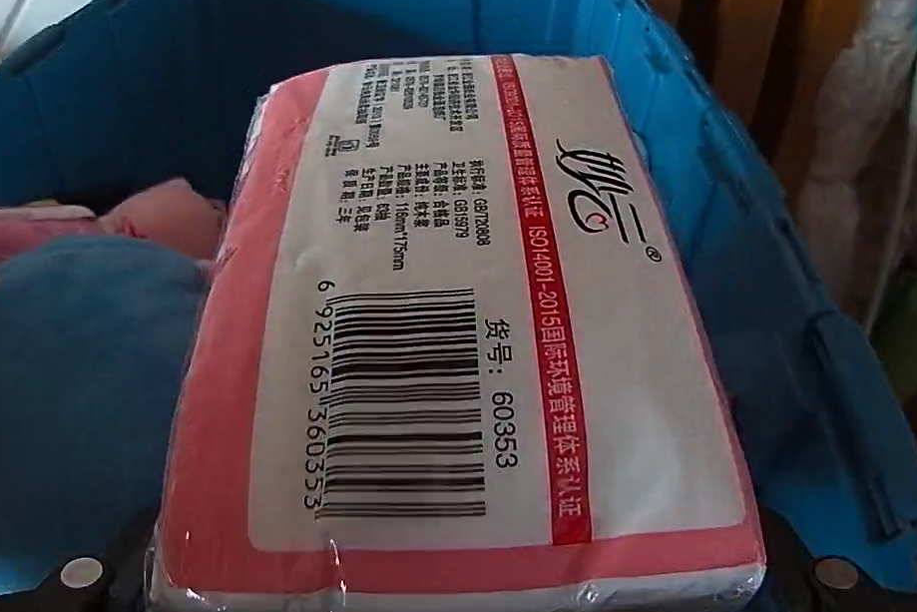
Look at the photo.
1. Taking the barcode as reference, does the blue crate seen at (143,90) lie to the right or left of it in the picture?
left
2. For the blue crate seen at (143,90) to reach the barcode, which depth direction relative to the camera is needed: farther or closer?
closer
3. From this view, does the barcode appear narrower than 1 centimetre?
no
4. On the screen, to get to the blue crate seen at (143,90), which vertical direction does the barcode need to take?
up
